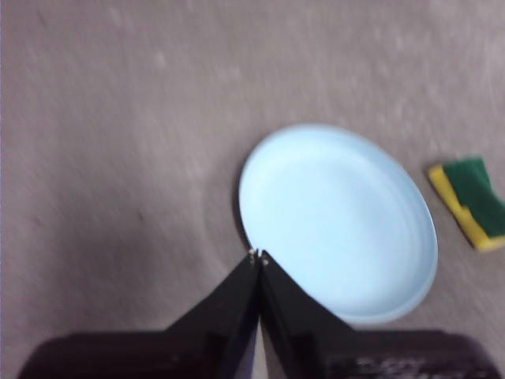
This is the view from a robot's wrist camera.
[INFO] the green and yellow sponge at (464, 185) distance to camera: 388 mm
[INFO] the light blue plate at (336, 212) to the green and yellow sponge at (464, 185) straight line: 145 mm
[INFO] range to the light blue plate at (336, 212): 367 mm
